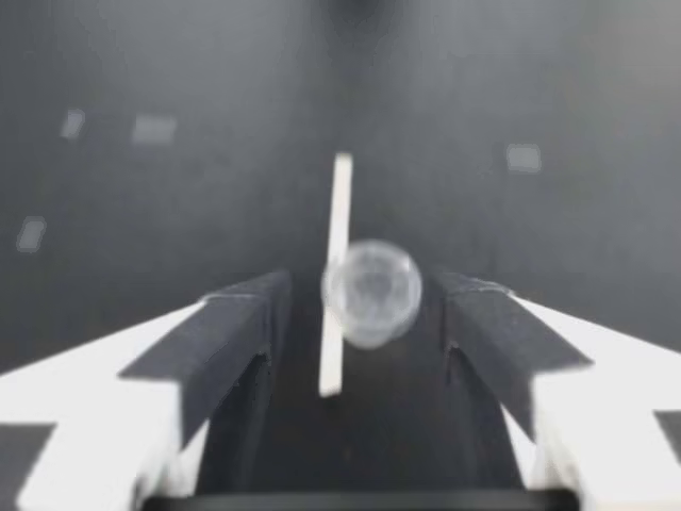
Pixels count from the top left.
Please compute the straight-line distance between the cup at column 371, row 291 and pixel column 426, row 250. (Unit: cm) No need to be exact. about 5 centimetres
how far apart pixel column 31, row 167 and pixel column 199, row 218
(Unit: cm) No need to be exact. about 10 centimetres
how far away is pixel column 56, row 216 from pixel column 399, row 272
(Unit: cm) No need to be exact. about 18 centimetres
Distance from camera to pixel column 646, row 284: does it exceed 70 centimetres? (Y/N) N
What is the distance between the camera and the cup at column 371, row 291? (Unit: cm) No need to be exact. about 31 centimetres
